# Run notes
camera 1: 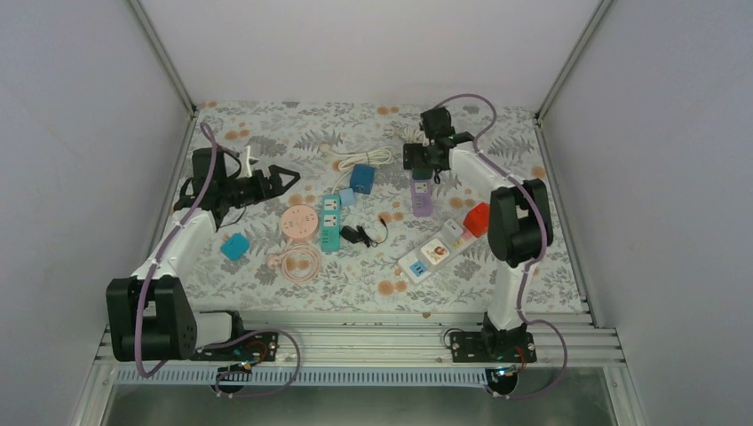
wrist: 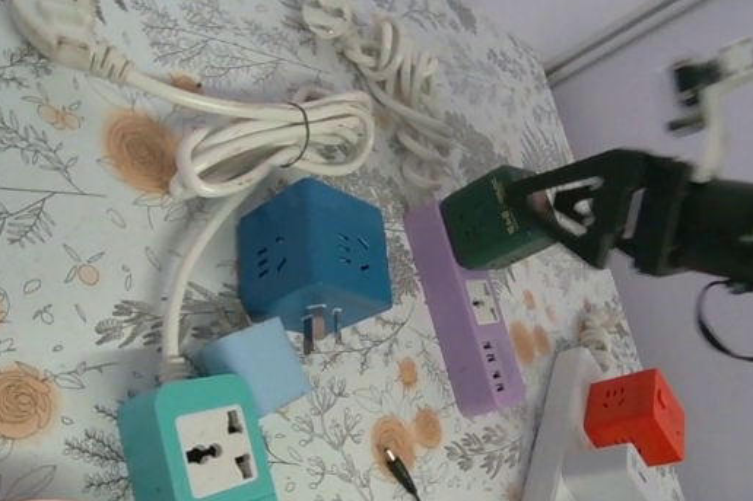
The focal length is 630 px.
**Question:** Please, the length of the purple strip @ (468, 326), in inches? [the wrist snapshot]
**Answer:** roughly 6.2in

